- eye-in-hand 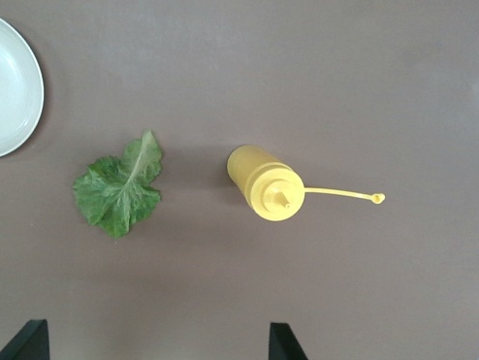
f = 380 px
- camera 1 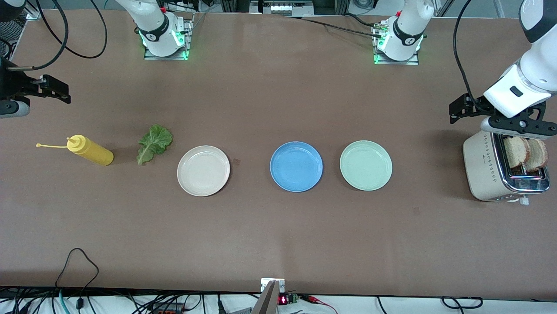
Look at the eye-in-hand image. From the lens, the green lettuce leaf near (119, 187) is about 55.4 cm away.
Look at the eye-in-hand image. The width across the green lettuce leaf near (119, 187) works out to 14.1 cm.
